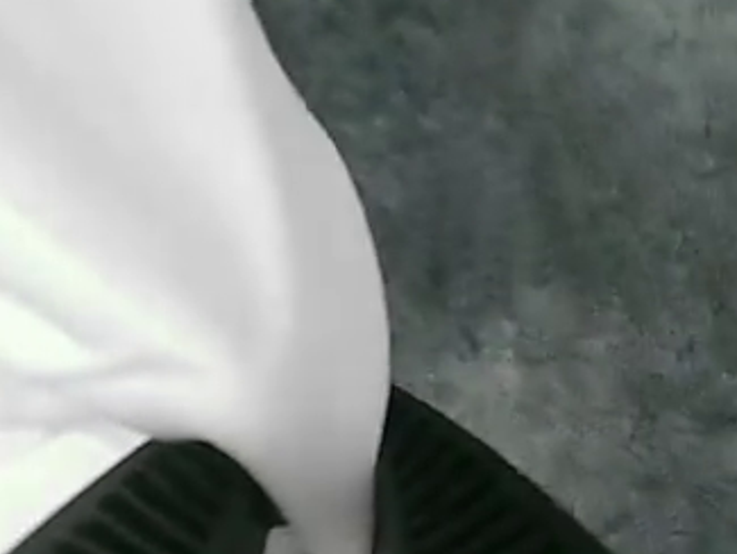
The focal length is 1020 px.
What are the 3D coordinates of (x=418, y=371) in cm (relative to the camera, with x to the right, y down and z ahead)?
(1.0, 1.8, 19.8)

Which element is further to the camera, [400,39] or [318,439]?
[400,39]

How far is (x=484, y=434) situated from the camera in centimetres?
20.3

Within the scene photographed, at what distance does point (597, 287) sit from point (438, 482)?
9.4 cm

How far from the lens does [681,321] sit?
0.200 m

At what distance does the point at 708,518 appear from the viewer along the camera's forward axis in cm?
21.5

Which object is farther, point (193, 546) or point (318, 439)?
point (318, 439)

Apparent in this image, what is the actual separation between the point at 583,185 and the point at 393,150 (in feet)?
0.120

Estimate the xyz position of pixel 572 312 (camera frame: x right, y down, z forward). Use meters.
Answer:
(0.039, 0.007, 0.197)

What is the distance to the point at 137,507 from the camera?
104 mm

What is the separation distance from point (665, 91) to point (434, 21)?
4.5 centimetres

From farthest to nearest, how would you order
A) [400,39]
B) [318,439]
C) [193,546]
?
[400,39] → [318,439] → [193,546]

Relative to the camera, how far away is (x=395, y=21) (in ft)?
0.580

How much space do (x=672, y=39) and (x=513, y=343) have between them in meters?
0.064

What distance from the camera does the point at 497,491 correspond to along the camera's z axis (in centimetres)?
10.9

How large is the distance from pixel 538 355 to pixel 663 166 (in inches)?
1.70

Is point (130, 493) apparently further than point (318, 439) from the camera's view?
No

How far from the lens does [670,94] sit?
186 mm

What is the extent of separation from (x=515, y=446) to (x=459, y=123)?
6.6 centimetres

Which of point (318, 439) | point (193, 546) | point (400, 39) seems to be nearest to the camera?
point (193, 546)

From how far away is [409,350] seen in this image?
196 mm

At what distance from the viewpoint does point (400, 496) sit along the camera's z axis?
0.361 feet

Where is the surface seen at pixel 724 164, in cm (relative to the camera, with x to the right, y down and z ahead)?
(6.7, -2.1, 19.1)
